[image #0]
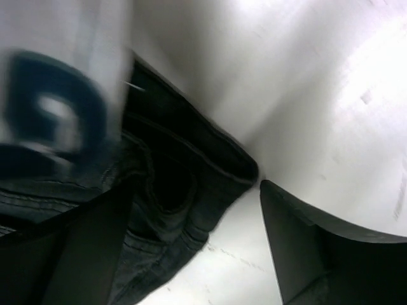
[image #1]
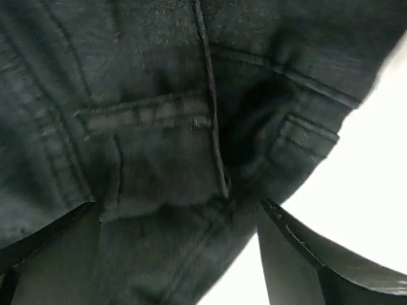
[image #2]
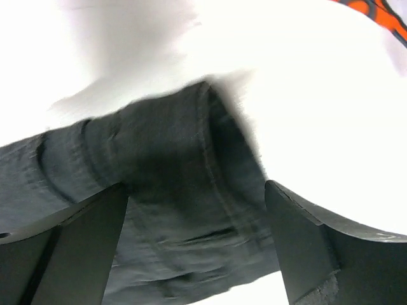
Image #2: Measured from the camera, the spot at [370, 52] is 0.15 meters away.
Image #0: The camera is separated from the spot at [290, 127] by 0.13 meters.
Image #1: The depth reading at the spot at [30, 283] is 0.08 meters.
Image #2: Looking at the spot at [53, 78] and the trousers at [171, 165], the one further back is the spot at [53, 78].
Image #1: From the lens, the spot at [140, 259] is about 0.19 meters away.
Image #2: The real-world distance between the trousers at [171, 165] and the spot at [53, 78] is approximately 0.12 meters.
